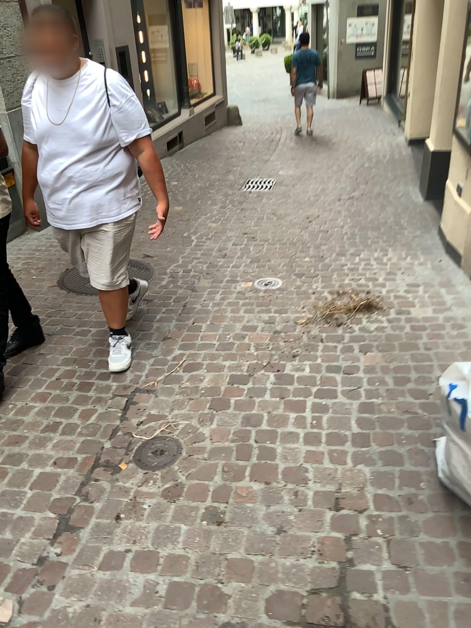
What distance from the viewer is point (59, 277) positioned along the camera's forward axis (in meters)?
3.97

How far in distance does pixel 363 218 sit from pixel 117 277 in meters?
2.66

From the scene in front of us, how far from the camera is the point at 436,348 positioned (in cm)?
263

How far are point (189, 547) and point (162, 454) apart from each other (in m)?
0.50

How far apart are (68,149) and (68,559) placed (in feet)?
5.53

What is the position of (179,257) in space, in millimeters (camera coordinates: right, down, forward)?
(-451, -404, 4230)

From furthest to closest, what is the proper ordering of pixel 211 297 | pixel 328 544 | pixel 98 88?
pixel 211 297 > pixel 98 88 > pixel 328 544

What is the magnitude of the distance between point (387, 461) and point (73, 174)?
1837mm

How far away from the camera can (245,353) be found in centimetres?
282

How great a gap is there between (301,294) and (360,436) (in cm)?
142

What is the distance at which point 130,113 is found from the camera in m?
2.34

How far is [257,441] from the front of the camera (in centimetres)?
218

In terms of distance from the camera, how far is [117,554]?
1.76 metres

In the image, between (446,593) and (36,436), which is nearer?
(446,593)

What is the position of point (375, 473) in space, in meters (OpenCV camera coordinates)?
(0.53, 0.62, 1.95)

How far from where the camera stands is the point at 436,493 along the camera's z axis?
6.01ft

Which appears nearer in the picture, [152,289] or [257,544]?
[257,544]

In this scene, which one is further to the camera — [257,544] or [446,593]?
[257,544]

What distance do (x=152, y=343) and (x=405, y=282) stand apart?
1684mm

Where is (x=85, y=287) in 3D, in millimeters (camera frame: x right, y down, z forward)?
(-1090, -148, 3812)

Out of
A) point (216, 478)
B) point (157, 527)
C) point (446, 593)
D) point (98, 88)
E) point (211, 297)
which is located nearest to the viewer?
point (446, 593)

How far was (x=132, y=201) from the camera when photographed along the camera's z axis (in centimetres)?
256

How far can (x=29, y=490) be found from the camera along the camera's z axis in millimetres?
2055
